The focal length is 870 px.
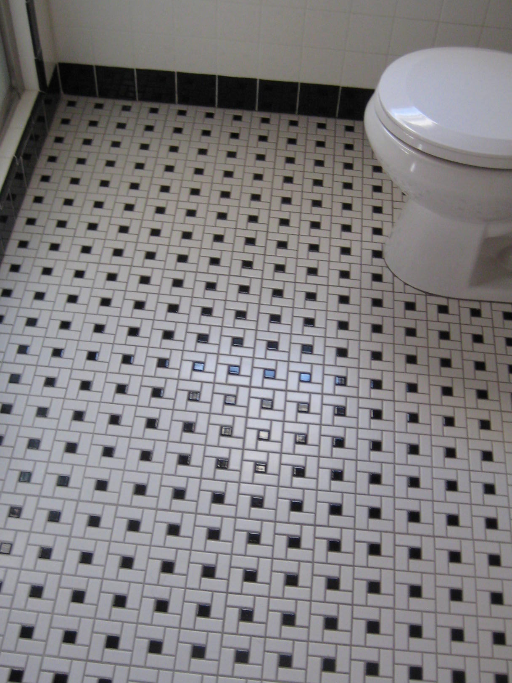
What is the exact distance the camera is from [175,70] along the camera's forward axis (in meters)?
2.16

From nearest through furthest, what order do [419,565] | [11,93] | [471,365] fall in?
[419,565] < [471,365] < [11,93]

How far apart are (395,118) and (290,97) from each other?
0.72m

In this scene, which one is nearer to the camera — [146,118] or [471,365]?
[471,365]

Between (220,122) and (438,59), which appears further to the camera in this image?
(220,122)

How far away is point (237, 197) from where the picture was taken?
6.62ft

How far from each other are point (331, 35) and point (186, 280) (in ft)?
2.33

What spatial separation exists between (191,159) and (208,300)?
451 mm

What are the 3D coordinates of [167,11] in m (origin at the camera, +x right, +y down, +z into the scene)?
(-0.21, -0.78, 2.05)

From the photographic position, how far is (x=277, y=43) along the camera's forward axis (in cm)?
209

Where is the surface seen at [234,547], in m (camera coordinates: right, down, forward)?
(-0.04, 0.35, 1.48)

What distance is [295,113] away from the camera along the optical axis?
2.22 m

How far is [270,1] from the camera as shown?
201 centimetres

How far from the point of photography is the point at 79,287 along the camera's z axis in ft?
5.98

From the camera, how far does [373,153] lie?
2.15 m

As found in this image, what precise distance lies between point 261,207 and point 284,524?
0.80 m

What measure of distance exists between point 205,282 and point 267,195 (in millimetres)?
308

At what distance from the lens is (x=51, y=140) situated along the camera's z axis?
2113 millimetres

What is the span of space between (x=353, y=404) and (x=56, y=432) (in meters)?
0.56

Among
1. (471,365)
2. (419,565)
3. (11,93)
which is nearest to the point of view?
(419,565)

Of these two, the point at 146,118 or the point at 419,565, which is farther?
the point at 146,118

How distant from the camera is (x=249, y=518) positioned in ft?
4.95

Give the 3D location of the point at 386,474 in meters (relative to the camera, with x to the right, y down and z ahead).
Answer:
(0.24, 0.24, 1.58)
